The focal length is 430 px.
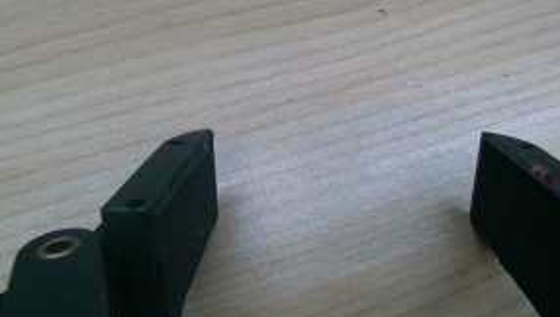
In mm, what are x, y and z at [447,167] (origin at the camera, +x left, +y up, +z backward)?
(-47, -2, -116)

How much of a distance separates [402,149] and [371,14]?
5.2cm

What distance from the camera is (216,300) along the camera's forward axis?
0.342 feet

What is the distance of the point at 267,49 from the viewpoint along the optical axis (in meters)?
0.14

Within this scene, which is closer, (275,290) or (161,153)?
(161,153)

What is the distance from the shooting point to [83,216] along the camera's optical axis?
115mm

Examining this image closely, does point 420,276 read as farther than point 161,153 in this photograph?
Yes

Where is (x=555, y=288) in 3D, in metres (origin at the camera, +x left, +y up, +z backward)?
(-0.045, -0.021, -0.068)

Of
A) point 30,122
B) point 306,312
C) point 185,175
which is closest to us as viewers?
point 185,175

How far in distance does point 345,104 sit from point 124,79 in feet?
0.23

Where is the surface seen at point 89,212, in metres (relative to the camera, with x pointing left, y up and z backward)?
(0.050, -0.014, -0.115)

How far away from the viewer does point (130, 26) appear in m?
0.14

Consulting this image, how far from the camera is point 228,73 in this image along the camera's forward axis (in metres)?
0.13

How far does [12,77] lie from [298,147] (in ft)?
0.30

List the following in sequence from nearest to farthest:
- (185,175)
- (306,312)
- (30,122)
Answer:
(185,175) → (306,312) → (30,122)

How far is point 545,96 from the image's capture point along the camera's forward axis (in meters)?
0.12

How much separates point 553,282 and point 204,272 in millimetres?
75

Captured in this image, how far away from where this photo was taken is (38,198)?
11.7 cm

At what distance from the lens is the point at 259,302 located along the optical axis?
10.4cm

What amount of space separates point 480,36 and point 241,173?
91 millimetres

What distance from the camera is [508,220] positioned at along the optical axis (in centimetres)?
8.0

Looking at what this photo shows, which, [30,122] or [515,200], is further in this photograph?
[30,122]

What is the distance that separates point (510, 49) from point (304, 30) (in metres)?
0.07
